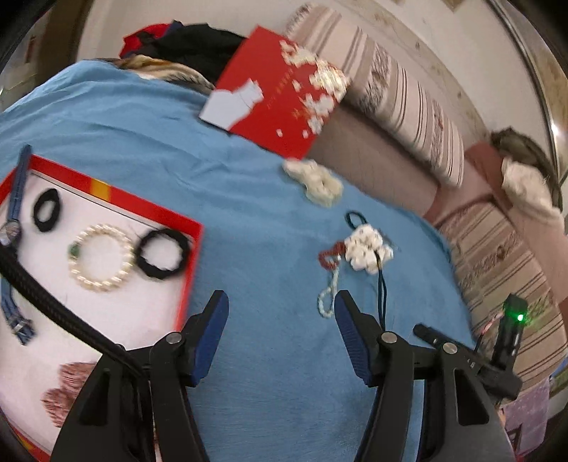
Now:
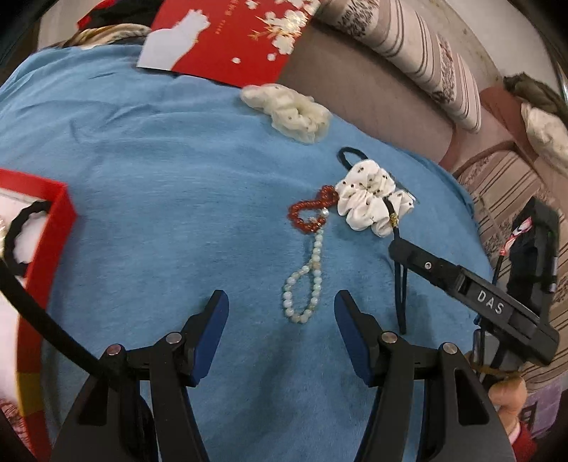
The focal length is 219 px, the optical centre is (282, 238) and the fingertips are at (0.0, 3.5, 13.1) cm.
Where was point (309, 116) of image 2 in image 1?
[329, 188]
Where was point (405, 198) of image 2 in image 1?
[388, 251]
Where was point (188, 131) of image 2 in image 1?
[254, 193]
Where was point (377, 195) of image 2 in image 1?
[370, 249]
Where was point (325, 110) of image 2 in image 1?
[340, 183]
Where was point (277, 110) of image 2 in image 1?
[310, 183]
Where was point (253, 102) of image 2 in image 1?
[293, 173]
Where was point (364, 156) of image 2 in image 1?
[363, 219]
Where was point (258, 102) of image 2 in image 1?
[297, 174]
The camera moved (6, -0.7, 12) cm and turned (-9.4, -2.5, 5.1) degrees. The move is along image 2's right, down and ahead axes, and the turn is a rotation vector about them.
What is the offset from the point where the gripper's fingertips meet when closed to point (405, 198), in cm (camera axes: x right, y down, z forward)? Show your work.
In image 1: (388, 251)
Lens distortion: too large to triangulate
Depth ≈ 20.5 cm
Right of the camera ≈ 13.1 cm
Down from the camera ≈ -4.2 cm
Offset = (right, down, depth) - fingertips = (13.1, -4.2, 20.5) - (0.0, 3.5, 13.1) = (13.1, -7.7, 7.4) cm
Between the fingers? no
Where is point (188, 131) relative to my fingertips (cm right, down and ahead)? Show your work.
In image 1: (254, 193)
Lens distortion: too large to triangulate
Depth ≈ 18.1 cm
Right of the camera ≈ -9.2 cm
Down from the camera ≈ -10.4 cm
Offset = (right, down, depth) - fingertips = (-9.2, -10.4, 18.1) - (0.0, 3.5, 13.1) = (-9.2, -13.9, 5.0) cm
Between the fingers? no
